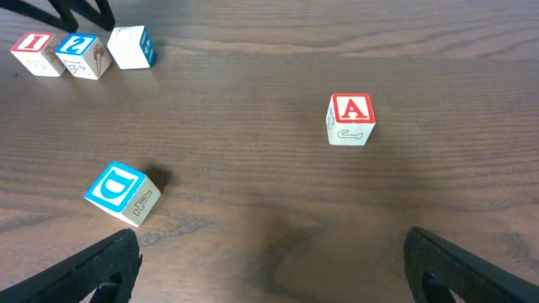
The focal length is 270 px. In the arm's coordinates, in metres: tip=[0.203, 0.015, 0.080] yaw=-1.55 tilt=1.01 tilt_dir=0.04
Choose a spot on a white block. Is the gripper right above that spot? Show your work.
White block: at (130, 45)
Where the gripper would land: (270, 286)
Gap right in the picture: about -0.130 m
Gap up in the picture: about 0.197 m
Picture right, in the arm's axes = (cos(yaw), sin(yaw)) = (cos(-1.55), sin(-1.55)) = (0.021, -1.000)
Picture up, in the arm's axes = (-sin(yaw), cos(yaw)) = (1.000, 0.021)
Move = gap right * picture right + gap up * picture up = -0.130 * (0.021, -1.000) + 0.197 * (1.000, 0.021) = (0.194, 0.134) m
New position = tip + move = (0.203, 0.015) + (0.194, 0.134) = (0.397, 0.149) m
Distance to move = sqrt(0.194^2 + 0.134^2) = 0.236 m
Lined up (within 0.02 m)? 0.236 >= 0.02, so no
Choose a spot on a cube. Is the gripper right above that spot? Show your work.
Cube: at (32, 50)
Where the gripper would land: (270, 286)
Gap right in the picture: about -0.220 m
Gap up in the picture: about 0.191 m
Picture right, in the arm's axes = (cos(yaw), sin(yaw)) = (cos(-1.55), sin(-1.55)) = (0.021, -1.000)
Picture up, in the arm's axes = (-sin(yaw), cos(yaw)) = (1.000, 0.021)
Move = gap right * picture right + gap up * picture up = -0.220 * (0.021, -1.000) + 0.191 * (1.000, 0.021) = (0.186, 0.224) m
New position = tip + move = (0.203, 0.015) + (0.186, 0.224) = (0.389, 0.239) m
Distance to move = sqrt(0.186^2 + 0.224^2) = 0.291 m
Lined up (within 0.02 m)? 0.291 >= 0.02, so no
